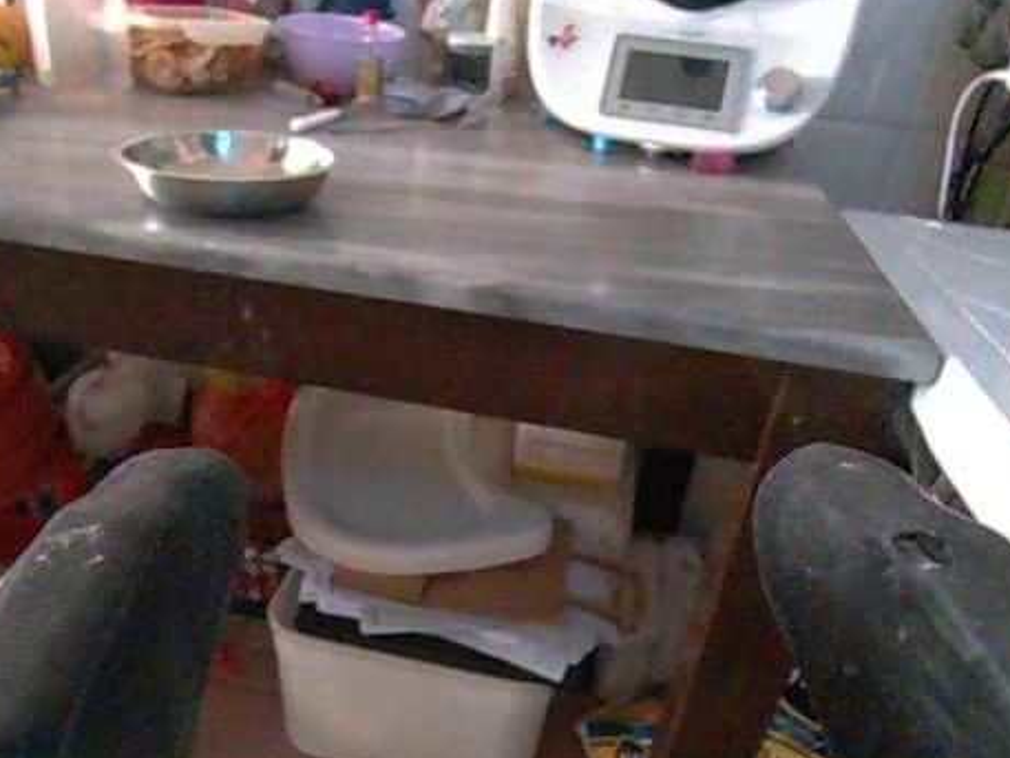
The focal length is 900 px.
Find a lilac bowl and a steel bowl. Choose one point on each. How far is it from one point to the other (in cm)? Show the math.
Lilac bowl: at (323, 45), depth ≈ 88.5 cm
Steel bowl: at (206, 182), depth ≈ 49.5 cm
Difference in the image plane ≈ 25.3 cm
Depth difference = 88.5 − 49.5 = 39.0 cm
Total distance = √(difference in the image plane² + depth difference²) = √(25.3² + 39.0²) = 46.5 cm
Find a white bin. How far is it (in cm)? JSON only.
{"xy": [443, 725], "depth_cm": 93.5}
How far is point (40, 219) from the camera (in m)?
0.50
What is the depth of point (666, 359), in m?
0.49
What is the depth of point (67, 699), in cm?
6.0
